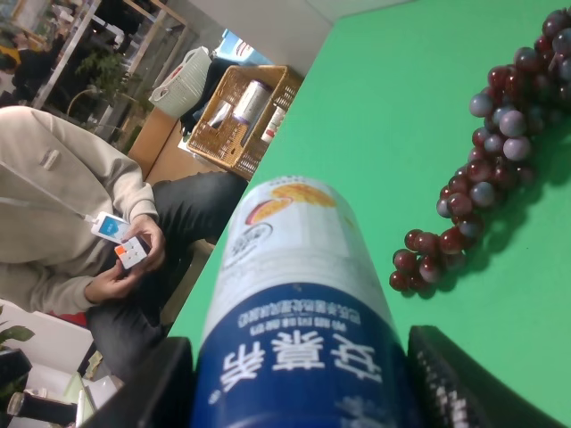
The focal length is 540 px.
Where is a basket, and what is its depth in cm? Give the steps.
Pixel: (179, 93)
Endpoints: (162, 111), (209, 58)
Span in the image = √((209 - 162)² + (111 - 58)²) = 71 px
Actual span ≈ 19.2 cm
Depth = focal length × actual span / span in the image = 540 × 19.2 / 71 = 146.0 cm
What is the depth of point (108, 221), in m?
1.197
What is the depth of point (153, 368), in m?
0.097
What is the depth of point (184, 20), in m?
3.364
